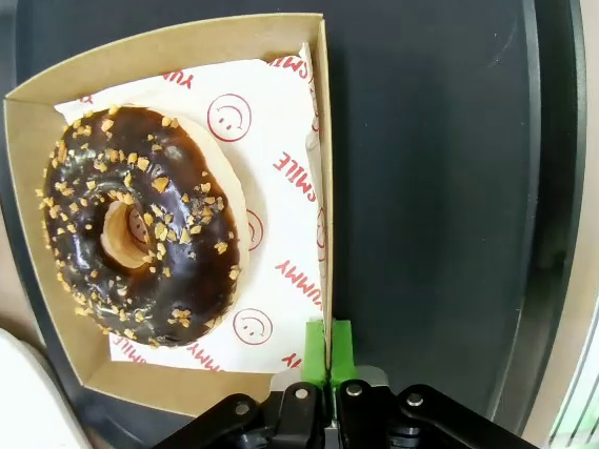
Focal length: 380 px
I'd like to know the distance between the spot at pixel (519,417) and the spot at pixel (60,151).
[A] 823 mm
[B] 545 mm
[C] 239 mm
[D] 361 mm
[C] 239 mm
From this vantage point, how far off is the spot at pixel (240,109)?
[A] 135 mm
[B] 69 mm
[A] 135 mm
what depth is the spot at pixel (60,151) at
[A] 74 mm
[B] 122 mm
[B] 122 mm
